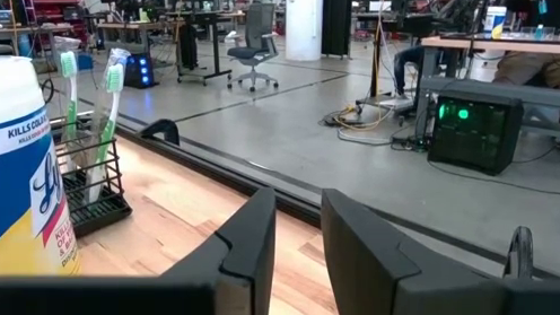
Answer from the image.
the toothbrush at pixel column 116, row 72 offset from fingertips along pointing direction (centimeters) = 29.2
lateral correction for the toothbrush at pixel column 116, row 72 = left
